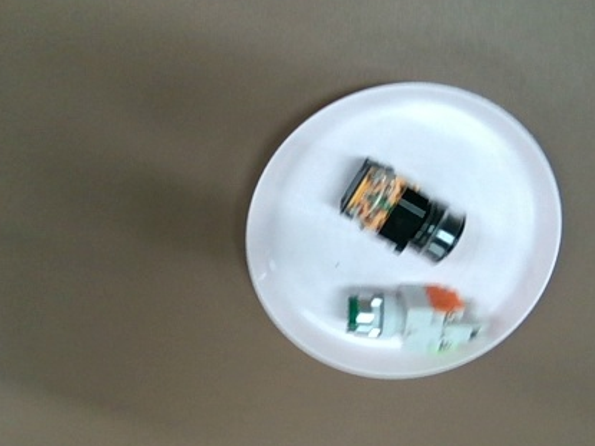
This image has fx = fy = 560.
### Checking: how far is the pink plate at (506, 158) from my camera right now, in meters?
About 0.322 meters

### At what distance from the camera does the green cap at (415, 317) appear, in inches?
About 13.2 inches

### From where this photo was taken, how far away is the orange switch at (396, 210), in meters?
About 0.310 meters

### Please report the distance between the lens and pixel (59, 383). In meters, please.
About 0.388 meters

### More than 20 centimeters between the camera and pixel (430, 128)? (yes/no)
Yes

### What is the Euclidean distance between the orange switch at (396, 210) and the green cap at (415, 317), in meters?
About 0.071 meters

